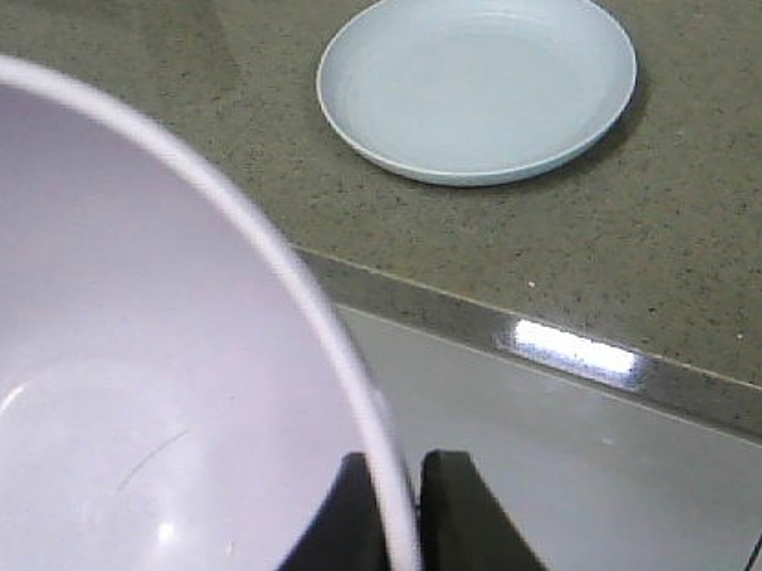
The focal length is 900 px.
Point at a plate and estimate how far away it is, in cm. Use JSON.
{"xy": [474, 81], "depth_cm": 65.8}
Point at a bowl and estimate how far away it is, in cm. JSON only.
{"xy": [100, 399], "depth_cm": 16.0}
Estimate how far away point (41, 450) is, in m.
0.162
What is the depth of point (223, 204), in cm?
11.1
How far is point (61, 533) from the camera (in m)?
0.160
